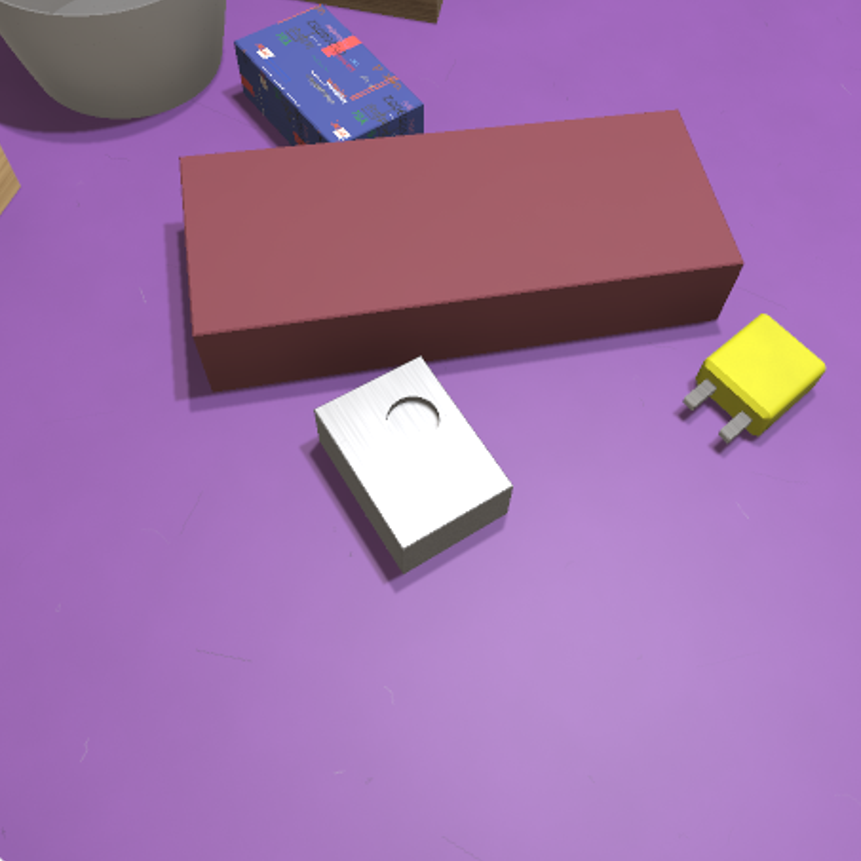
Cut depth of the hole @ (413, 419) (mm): 4
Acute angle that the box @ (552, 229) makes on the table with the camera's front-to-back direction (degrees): 78
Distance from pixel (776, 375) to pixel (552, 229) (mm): 123
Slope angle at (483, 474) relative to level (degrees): 0
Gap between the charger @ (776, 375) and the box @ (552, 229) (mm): 16
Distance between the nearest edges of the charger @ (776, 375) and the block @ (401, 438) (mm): 97
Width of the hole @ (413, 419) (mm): 22
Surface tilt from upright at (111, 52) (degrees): 8
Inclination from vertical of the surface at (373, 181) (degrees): 90
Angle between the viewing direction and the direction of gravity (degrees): 28
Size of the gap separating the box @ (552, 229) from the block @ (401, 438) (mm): 13
